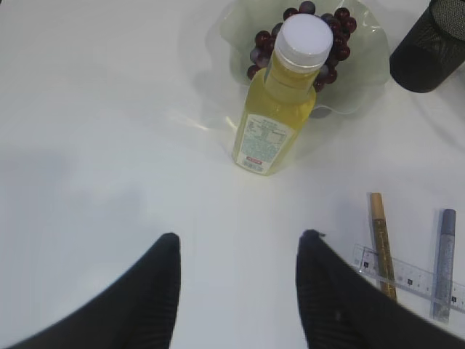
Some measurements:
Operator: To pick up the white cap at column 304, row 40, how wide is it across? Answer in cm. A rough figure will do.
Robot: ~4 centimeters
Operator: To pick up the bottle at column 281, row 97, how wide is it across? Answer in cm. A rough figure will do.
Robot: ~6 centimeters
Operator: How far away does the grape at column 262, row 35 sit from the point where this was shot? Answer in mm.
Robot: ~411 millimeters
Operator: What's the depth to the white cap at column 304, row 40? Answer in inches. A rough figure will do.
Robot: ~10 inches
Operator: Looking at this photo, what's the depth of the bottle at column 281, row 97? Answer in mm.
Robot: ~302 millimeters
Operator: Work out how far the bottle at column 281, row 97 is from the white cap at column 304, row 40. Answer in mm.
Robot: ~56 millimeters
